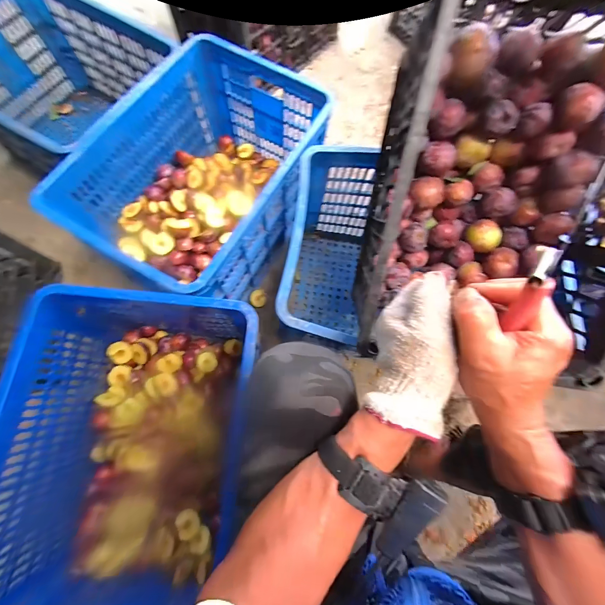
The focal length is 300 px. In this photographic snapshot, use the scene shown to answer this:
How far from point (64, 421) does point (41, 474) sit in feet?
0.297

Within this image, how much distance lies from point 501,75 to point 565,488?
530mm

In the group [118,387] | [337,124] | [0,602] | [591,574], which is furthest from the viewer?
[337,124]

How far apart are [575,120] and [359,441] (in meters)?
0.536

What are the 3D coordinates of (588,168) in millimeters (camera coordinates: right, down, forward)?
(429, -201, 444)

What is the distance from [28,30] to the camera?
862 millimetres

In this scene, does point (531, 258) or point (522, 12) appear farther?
point (531, 258)

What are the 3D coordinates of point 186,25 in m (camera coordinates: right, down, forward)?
(-0.378, -0.902, 0.965)

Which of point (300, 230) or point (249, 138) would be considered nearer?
point (300, 230)

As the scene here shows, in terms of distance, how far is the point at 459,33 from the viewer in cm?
42.3

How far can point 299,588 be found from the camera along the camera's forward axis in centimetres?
23.0

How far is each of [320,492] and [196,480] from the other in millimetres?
544

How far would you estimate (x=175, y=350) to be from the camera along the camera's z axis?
70.5 centimetres

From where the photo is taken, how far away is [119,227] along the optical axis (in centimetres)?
71.6

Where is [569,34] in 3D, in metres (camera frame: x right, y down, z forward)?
(0.351, -0.353, 0.389)

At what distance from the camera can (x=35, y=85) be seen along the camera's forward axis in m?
0.942

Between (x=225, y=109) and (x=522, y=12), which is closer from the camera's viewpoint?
(x=522, y=12)

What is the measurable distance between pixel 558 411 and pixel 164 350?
1.038 meters

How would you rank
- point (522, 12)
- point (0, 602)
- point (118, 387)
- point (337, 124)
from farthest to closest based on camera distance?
1. point (337, 124)
2. point (118, 387)
3. point (0, 602)
4. point (522, 12)

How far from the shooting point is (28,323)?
459 millimetres

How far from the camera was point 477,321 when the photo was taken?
22.4 cm

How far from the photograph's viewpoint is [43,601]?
0.492 metres

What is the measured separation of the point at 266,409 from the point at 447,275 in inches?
18.19
